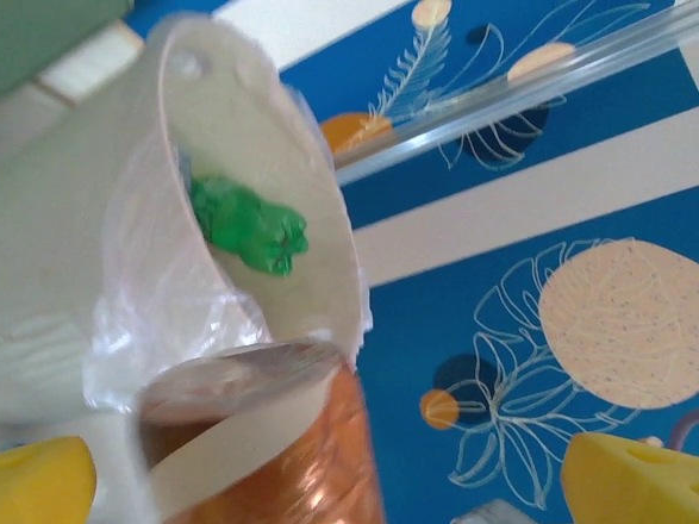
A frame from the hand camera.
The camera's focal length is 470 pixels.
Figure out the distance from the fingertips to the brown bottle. 1.5 centimeters
